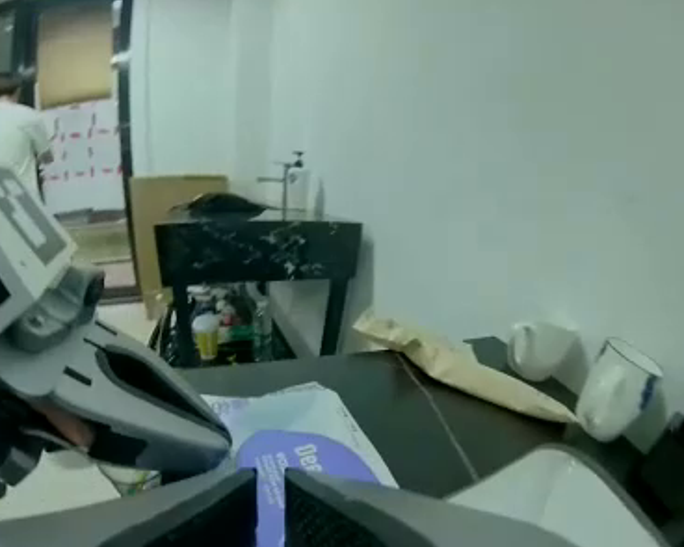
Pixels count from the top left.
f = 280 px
Operator: Compare the depth of the purple lid at pixel (320, 453) and pixel (71, 373). Which is farther? Tell me briefly.
Robot: The purple lid at pixel (320, 453).
Operator: Range to pixel (80, 374)? Tell me briefly.
Robot: I'd say 7.9 centimeters.
Operator: For this image, is the camera closer to pixel (328, 447) or not, when compared with pixel (474, 289)?
Robot: yes
Operator: From this vantage point, how far off is pixel (240, 133)? Tell me briefly.
Robot: That's 151.2 centimeters.
Operator: quick q: pixel (482, 289) under 30 centimeters from the cam?
Robot: no
Operator: Estimate the distance between the camera and pixel (123, 417). Tell me briefly.
Robot: 8.1 centimeters or so.
Operator: Checking: how far is the purple lid at pixel (320, 453) from pixel (328, 447)? Tell me briefly.
Robot: They're about 0.7 centimeters apart.
